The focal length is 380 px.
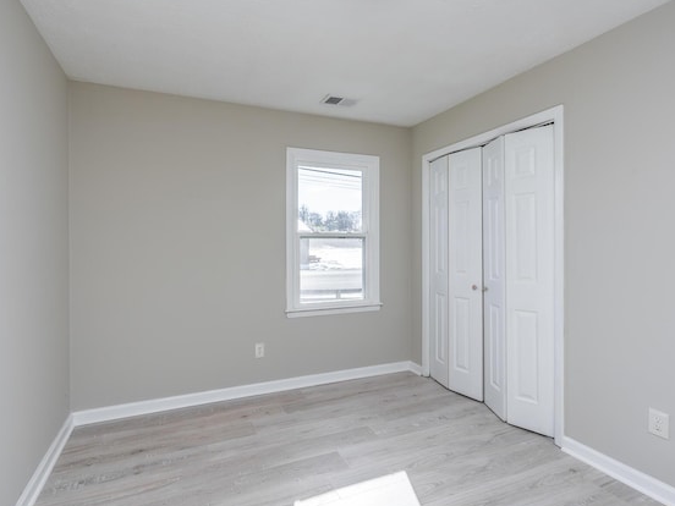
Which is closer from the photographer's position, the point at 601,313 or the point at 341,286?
the point at 601,313

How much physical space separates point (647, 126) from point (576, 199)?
515 mm

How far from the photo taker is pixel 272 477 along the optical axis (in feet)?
7.16

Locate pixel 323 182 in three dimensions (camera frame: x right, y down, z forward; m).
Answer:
(-0.14, -0.69, 3.72)

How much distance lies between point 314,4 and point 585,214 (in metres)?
2.02

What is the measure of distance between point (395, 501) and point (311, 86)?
284 centimetres

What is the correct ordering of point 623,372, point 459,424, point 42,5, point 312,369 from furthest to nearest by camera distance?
1. point 312,369
2. point 459,424
3. point 623,372
4. point 42,5

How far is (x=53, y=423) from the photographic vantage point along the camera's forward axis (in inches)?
91.2

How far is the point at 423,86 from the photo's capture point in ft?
9.99

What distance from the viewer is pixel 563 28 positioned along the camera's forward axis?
89.7 inches

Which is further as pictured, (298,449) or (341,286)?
(341,286)

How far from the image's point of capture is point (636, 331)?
221cm

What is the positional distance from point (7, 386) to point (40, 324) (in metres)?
0.53

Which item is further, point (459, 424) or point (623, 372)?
point (459, 424)

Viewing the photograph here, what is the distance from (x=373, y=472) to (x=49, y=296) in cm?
226

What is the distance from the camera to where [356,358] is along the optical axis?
12.6ft

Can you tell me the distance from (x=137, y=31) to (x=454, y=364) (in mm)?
3514

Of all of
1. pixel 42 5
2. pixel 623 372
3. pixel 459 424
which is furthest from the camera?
pixel 459 424

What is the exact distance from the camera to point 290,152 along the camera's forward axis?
11.5ft

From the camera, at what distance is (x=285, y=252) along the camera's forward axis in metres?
3.49

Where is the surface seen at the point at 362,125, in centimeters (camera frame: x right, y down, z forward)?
(24, -128, 385)

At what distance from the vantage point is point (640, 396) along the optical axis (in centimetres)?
219

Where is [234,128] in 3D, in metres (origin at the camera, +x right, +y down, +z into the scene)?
(-0.90, -1.08, 3.27)
